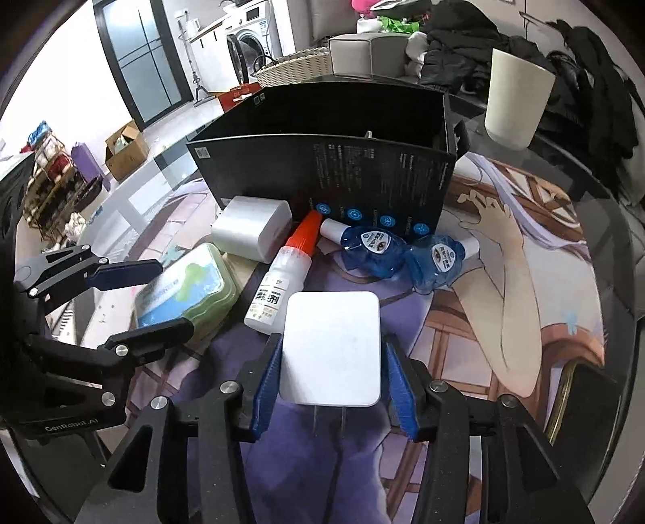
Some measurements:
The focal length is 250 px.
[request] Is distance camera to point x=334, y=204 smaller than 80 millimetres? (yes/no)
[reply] no
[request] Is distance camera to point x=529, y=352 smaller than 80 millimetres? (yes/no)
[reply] no
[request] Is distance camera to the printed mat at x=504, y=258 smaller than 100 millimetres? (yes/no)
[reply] no
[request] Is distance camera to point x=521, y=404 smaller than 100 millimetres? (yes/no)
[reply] yes
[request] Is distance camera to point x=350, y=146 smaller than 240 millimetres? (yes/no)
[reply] yes
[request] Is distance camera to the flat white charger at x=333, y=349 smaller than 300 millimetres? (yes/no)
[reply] yes
